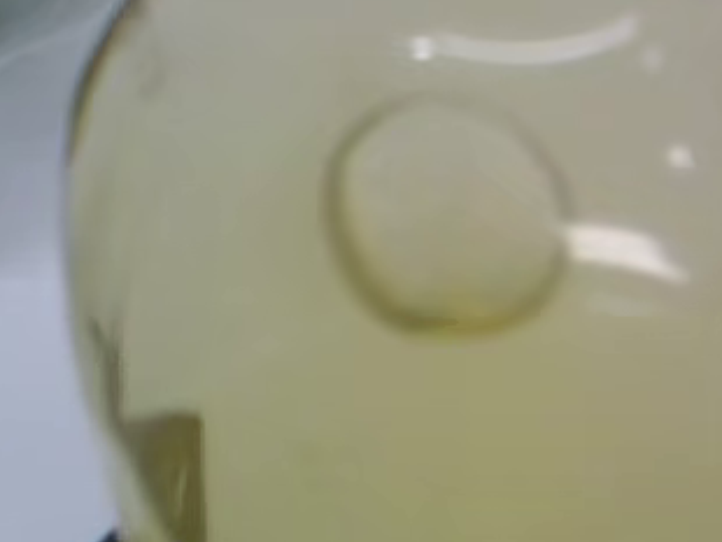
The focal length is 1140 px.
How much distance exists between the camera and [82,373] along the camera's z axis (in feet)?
0.995

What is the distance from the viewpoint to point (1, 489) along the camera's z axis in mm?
304

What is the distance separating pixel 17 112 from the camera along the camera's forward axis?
311 millimetres

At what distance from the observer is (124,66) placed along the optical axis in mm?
323

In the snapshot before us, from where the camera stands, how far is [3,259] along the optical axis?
30.9 cm

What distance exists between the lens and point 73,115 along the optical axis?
31.7 cm
